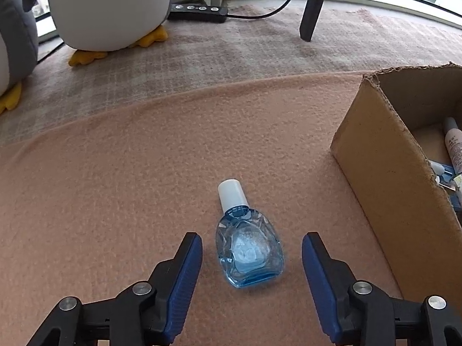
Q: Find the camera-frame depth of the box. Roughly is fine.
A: 0.12 m
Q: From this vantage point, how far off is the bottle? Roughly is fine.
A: 0.12 m
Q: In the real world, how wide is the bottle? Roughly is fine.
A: 0.03 m
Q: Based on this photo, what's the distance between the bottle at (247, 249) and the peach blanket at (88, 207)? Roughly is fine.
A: 0.10 m
